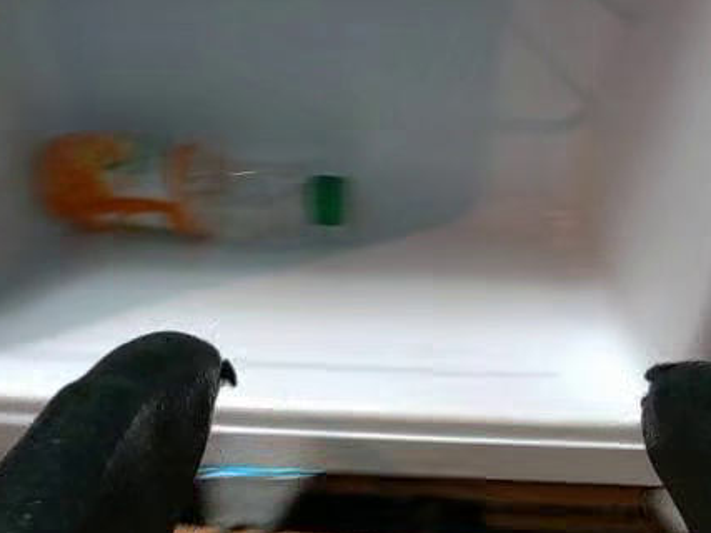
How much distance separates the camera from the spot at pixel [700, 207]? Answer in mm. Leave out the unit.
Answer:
233
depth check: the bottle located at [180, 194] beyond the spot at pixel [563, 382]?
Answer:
Yes
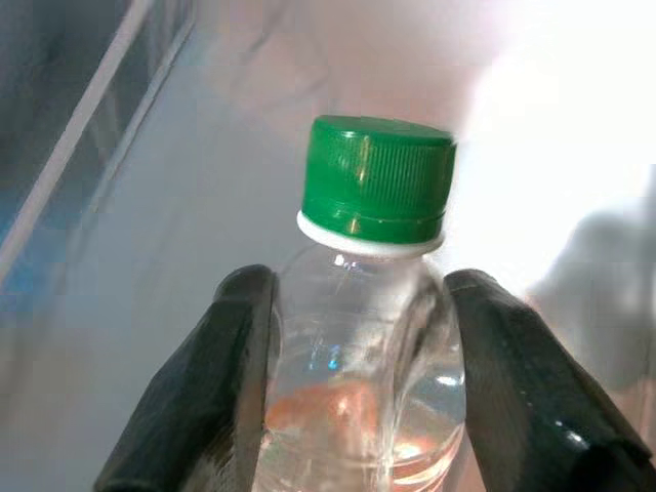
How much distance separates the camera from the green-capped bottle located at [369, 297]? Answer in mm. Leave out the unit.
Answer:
83
